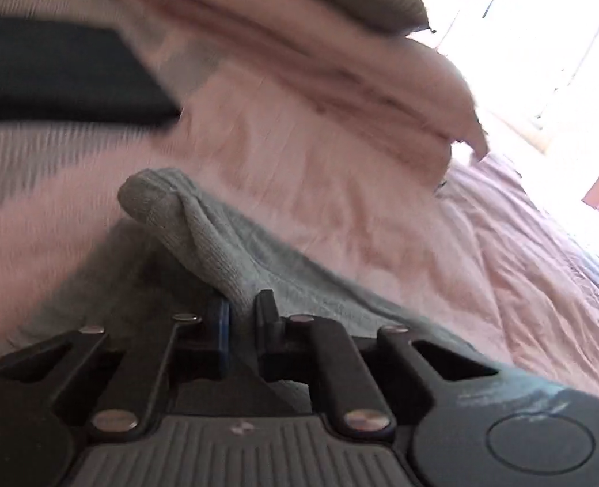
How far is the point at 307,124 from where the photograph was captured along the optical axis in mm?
584

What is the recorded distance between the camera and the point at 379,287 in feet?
1.312

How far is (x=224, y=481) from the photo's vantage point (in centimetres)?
5.2

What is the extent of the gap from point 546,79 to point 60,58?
278.7 cm

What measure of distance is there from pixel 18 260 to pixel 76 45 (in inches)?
12.27

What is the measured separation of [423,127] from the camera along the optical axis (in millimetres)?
667

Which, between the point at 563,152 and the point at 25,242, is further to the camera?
the point at 563,152

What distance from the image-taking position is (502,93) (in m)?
2.406

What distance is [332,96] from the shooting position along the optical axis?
660 mm

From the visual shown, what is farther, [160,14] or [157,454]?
[160,14]

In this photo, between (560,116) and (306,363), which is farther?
(560,116)

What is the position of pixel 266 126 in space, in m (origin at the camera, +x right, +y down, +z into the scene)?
(-0.038, -0.139, 0.502)

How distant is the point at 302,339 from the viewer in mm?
105

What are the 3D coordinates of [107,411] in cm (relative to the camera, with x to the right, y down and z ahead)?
(-3.1, 2.9, 6.3)

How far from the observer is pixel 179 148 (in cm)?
39.9

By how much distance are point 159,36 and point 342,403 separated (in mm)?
625

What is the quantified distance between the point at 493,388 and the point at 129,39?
1.958 ft
